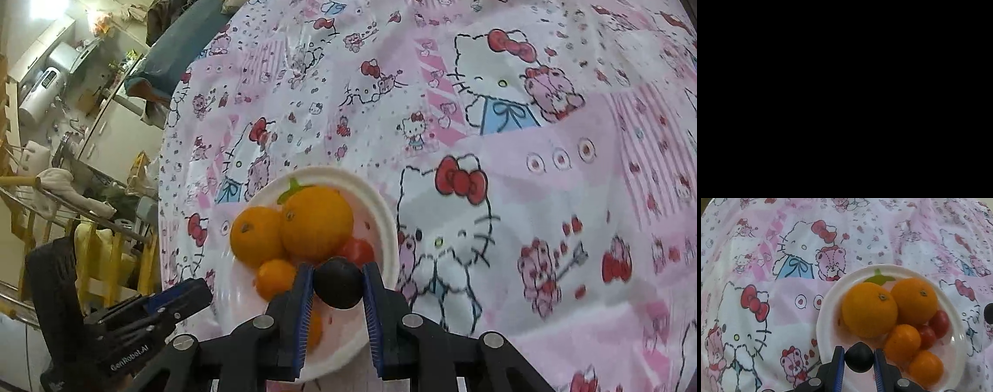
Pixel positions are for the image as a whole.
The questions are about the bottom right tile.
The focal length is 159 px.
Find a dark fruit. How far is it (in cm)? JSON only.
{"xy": [859, 356], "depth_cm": 11.3}
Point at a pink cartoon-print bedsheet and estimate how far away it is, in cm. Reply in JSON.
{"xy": [754, 255], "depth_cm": 17.7}
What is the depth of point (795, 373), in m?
0.148
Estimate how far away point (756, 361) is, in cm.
14.0
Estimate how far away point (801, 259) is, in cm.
19.9
